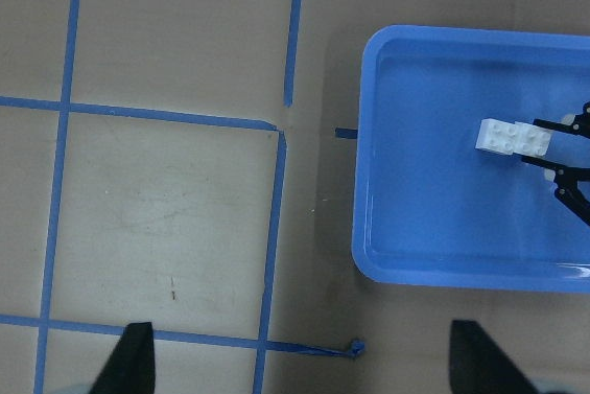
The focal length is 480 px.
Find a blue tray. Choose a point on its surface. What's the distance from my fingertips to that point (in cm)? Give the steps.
Where the fingertips would meet: at (304, 326), depth: about 16.0 cm
Blue tray: at (450, 213), depth: about 52.5 cm
Ahead = object depth - fingertip depth = 52.5 - 16.0 = 36.5 cm
Right of the fingertips: about 18.6 cm
Down from the fingertips: about 1.1 cm
Straight-line distance = sqrt(ahead^2 + right^2 + down^2) = sqrt(36.5^2 + 18.6^2 + 1.1^2) = 41.0 cm
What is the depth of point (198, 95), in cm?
52.5
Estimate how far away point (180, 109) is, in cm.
52.5
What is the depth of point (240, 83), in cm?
52.5
